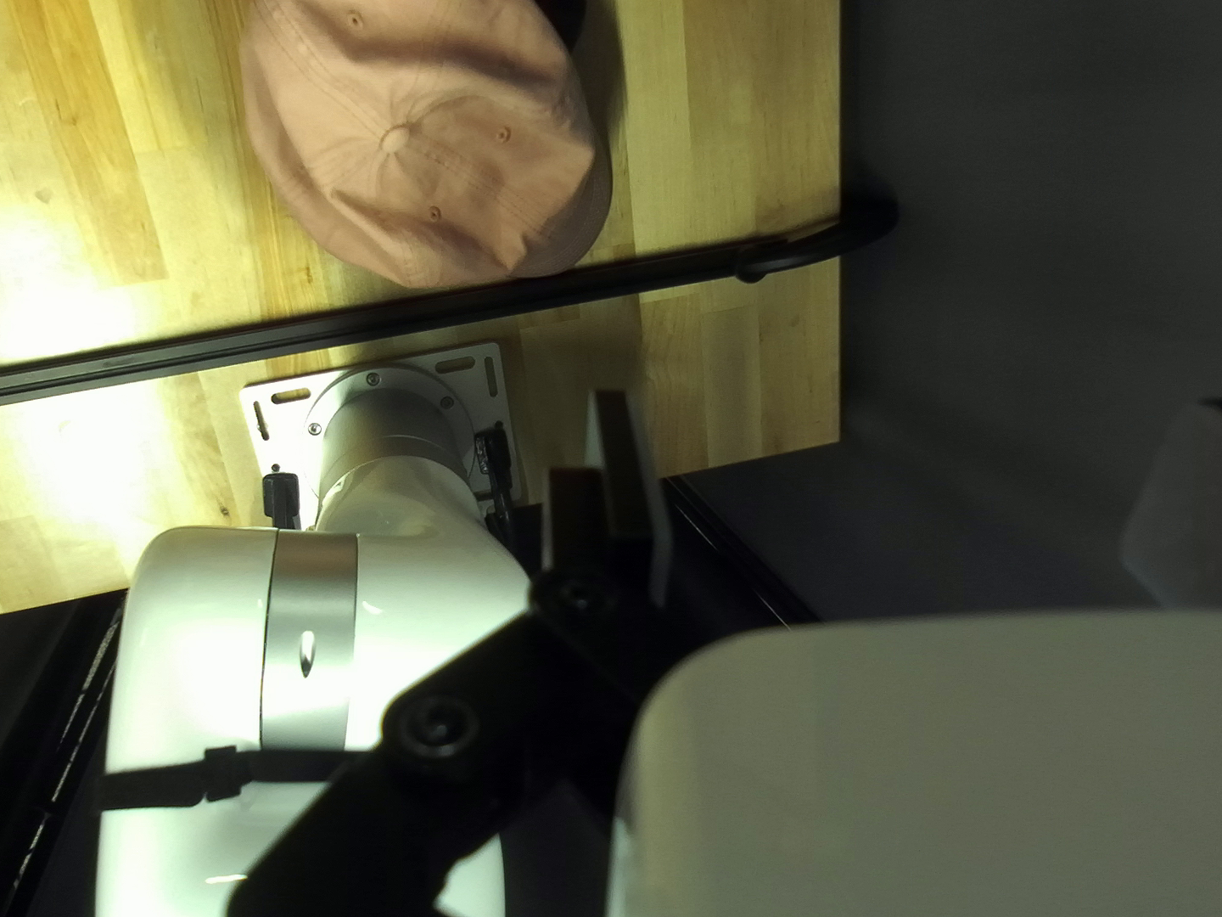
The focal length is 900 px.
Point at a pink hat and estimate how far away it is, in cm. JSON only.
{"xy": [415, 113], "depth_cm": 44.3}
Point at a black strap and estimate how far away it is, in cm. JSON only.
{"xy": [155, 788], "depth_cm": 33.8}
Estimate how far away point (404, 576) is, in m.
0.38
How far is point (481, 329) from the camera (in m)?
0.65
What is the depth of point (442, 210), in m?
0.51
